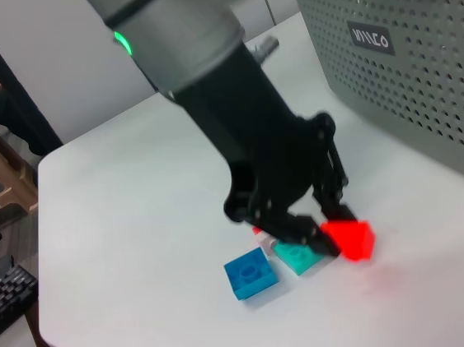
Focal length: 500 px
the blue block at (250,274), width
3.3cm
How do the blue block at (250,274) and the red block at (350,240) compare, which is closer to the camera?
the red block
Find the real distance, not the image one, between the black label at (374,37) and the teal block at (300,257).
16.8cm
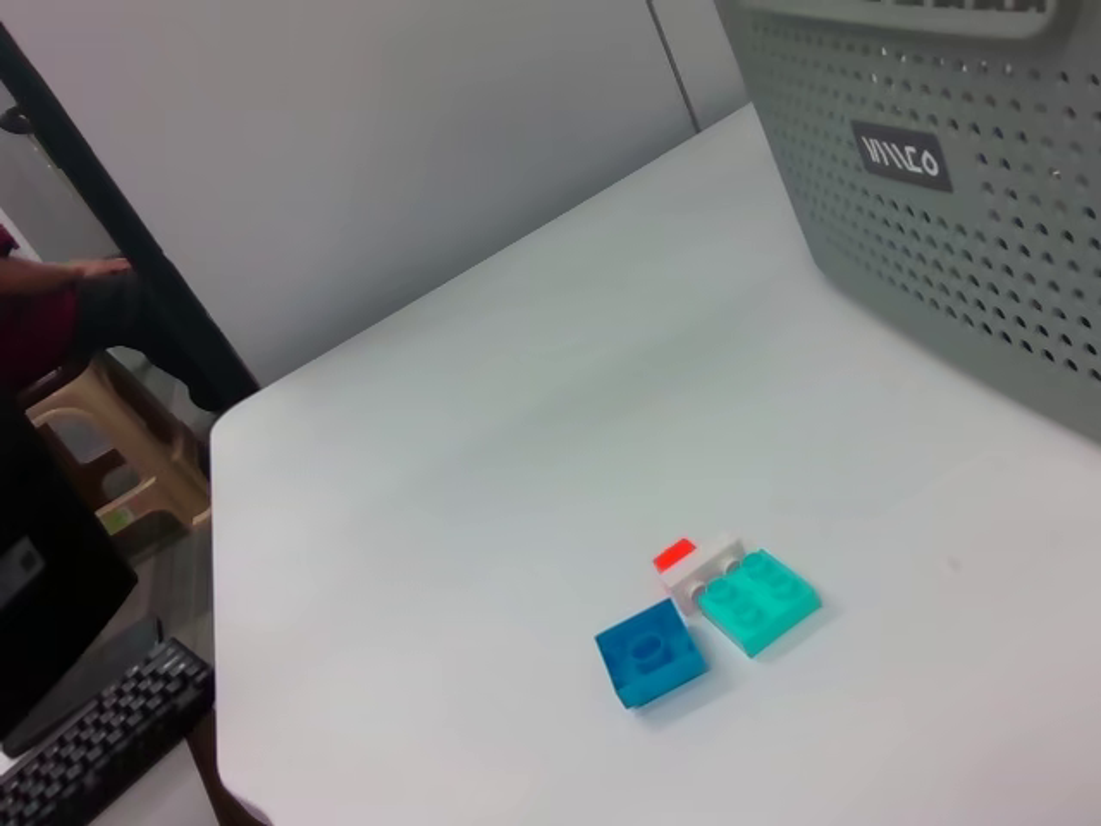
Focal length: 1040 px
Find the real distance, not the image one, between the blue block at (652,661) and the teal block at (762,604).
4.3cm
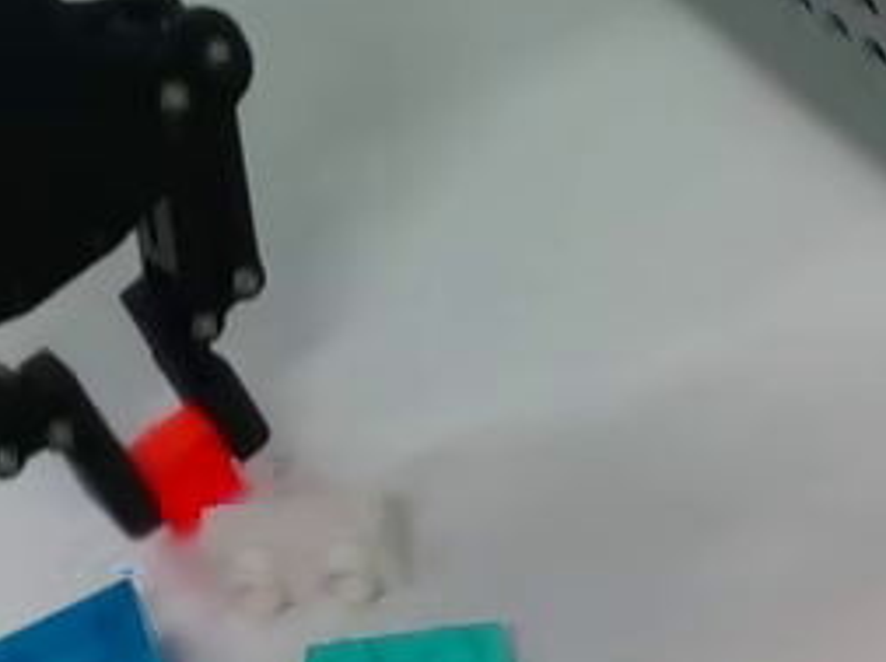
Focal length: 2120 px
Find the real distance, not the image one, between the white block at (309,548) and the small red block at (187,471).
2.5cm
